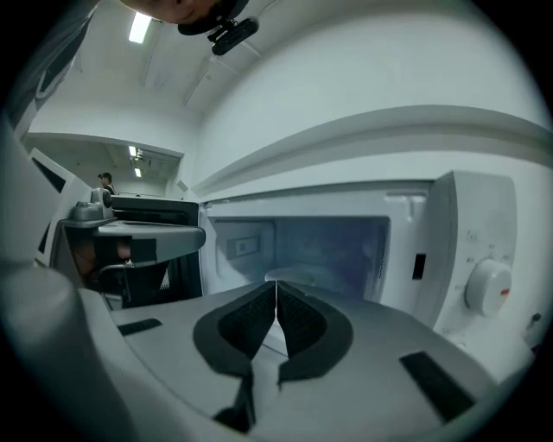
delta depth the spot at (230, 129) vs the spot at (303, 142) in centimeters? 39.9
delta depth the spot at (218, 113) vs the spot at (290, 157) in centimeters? 55.3
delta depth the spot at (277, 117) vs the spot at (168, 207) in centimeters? 52.0
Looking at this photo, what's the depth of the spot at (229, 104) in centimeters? 117.3
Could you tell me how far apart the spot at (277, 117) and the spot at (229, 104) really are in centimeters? 100.7
